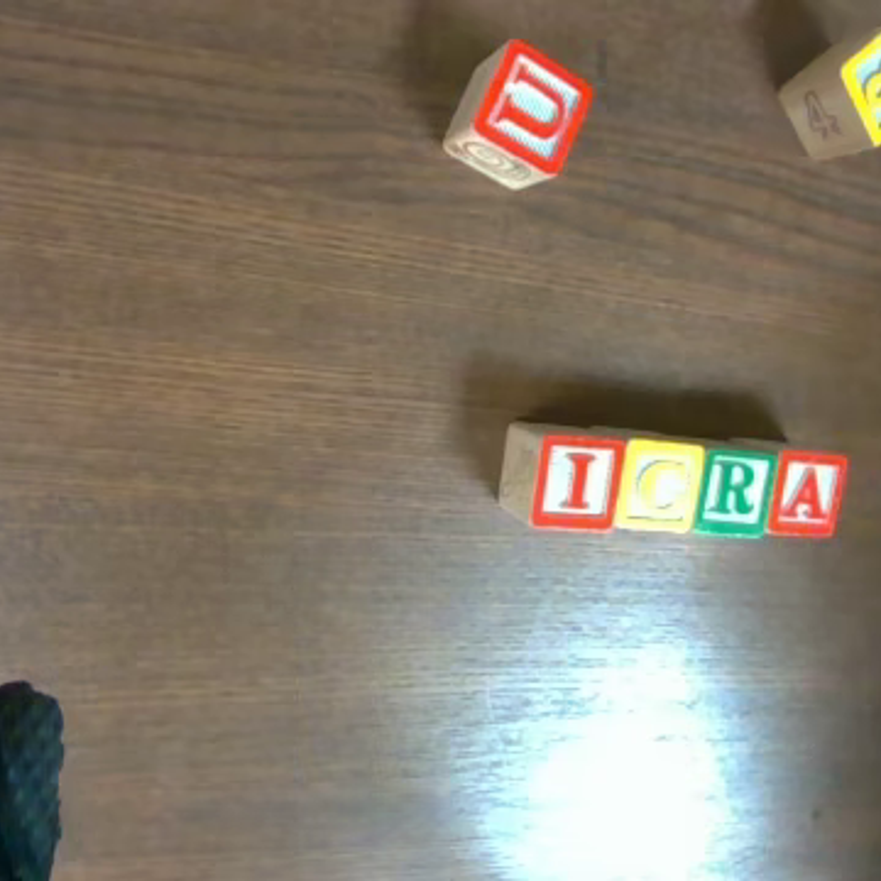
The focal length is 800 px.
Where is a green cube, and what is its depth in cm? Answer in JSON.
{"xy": [740, 468], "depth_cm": 27.4}
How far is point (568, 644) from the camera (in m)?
0.302
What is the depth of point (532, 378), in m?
0.279
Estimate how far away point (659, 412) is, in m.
0.296
